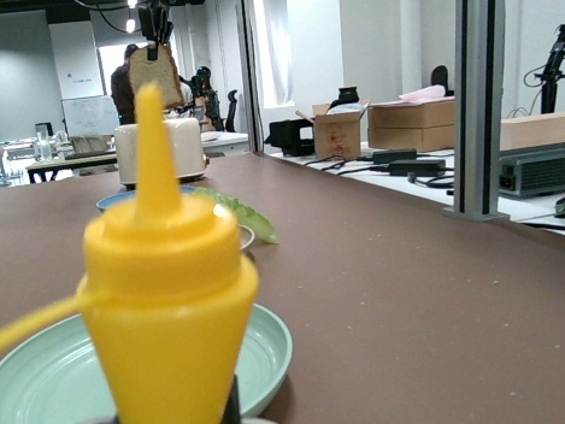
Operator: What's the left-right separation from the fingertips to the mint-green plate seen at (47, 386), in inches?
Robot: 4.0 in to the left.
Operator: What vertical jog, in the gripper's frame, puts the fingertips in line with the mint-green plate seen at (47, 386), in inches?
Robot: 2.4 in down.
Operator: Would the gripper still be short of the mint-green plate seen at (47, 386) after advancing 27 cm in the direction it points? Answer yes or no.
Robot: No.
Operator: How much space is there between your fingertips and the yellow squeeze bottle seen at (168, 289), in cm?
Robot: 8.7 cm.
